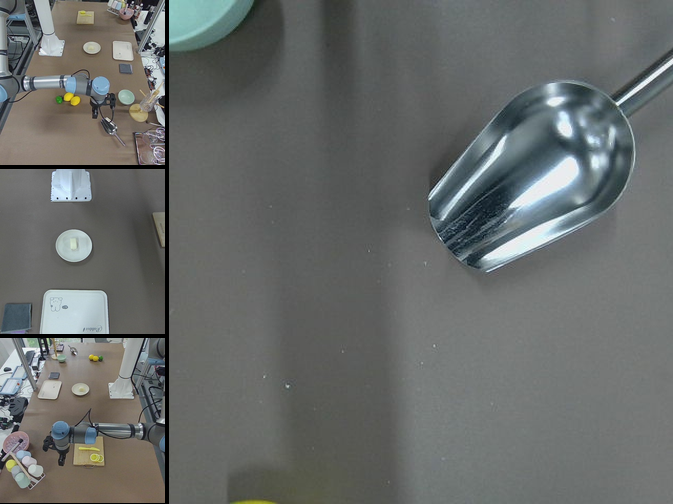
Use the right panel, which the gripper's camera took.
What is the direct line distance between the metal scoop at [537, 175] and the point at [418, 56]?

I'd say 12.8 cm.

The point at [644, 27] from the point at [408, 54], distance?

Approximately 17.5 cm.

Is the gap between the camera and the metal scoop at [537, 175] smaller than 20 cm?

No

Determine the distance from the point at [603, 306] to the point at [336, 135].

~24.0 cm

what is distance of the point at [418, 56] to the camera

It's roughly 36.4 cm from the lens.

